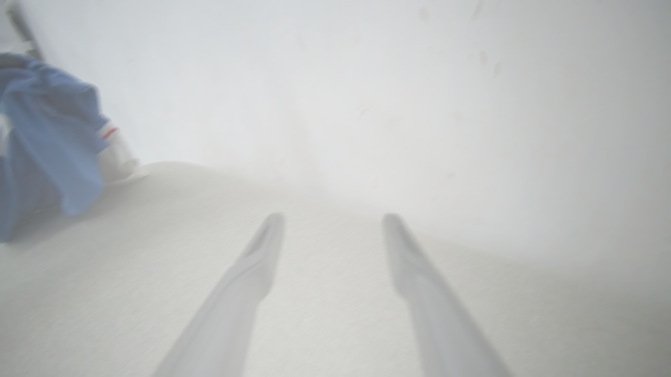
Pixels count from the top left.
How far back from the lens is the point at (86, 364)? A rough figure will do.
about 190 millimeters

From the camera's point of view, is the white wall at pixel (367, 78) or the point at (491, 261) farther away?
the white wall at pixel (367, 78)

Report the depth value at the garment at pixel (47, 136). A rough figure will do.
about 308 millimeters

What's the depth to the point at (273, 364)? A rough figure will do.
about 190 millimeters

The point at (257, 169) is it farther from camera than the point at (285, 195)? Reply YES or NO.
YES

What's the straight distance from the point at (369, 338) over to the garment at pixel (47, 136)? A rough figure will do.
about 437 millimeters

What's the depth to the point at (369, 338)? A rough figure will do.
about 207 millimeters

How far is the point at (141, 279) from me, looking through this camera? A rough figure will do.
about 262 millimeters

